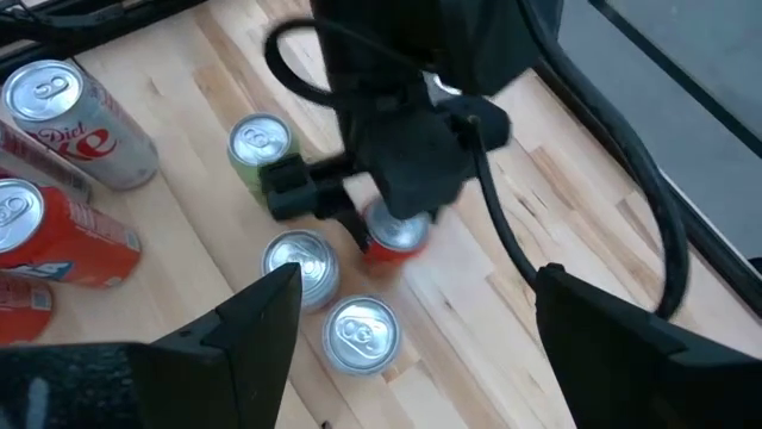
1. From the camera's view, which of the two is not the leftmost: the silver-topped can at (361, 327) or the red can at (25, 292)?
the silver-topped can
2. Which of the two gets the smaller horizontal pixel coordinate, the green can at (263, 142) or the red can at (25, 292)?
the red can
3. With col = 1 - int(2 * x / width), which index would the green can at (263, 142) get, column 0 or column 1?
column 1
